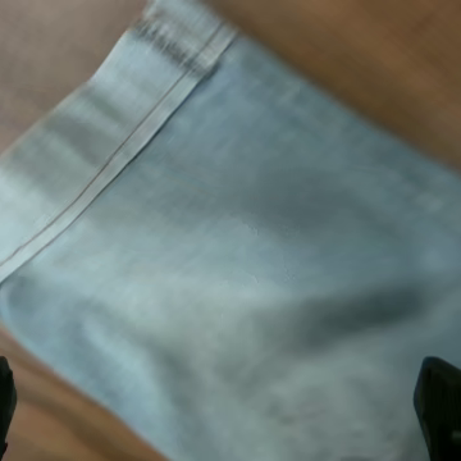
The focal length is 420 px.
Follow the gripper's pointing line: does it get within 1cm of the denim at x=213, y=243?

Nope.

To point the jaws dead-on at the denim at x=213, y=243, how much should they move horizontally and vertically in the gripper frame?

Left 0.2cm, down 2.2cm.

